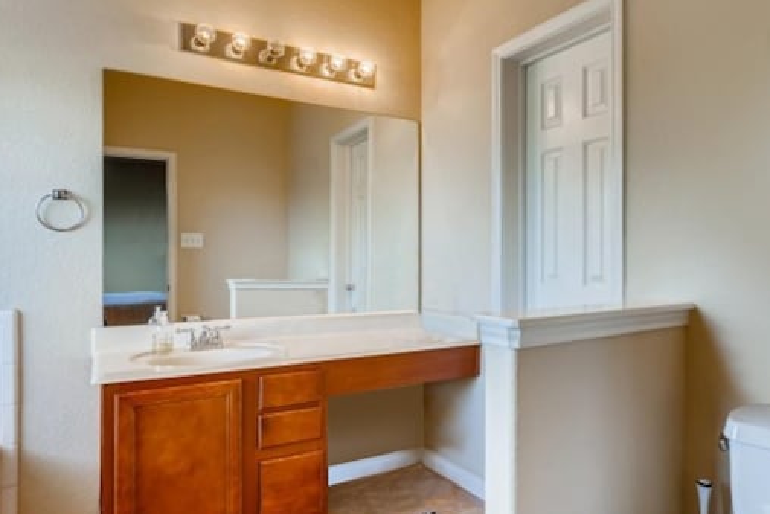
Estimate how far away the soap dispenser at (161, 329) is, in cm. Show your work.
Opposite edges: (158, 305), (164, 353)
Real size ≈ 20.4 cm
Apparent size = √((164 − 158)² + (353 − 305)²) = 48 px
Focal length ≈ 540 px
Distance from the camera = focal length × real size ÷ apparent size = 540 × 20.4 ÷ 48 = 229.5 cm
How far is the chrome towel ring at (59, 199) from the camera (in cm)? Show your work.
Opposite edges: (34, 210), (89, 210)
Real size ≈ 21.0 cm
Apparent size = 89 − 34 = 55 px
Distance from the camera = focal length × real size ÷ apparent size = 540 × 21.0 ÷ 55 = 206.2 cm
